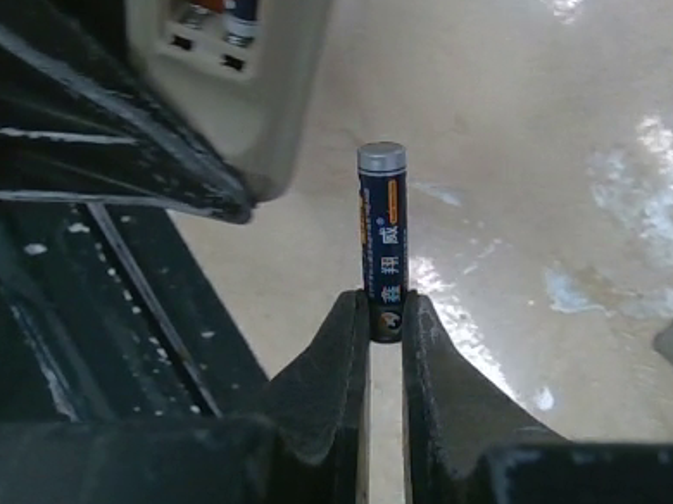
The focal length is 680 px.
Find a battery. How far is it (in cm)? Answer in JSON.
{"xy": [382, 242], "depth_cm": 13.6}
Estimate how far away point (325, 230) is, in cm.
31.6
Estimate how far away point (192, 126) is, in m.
0.175
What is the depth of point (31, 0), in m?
0.150
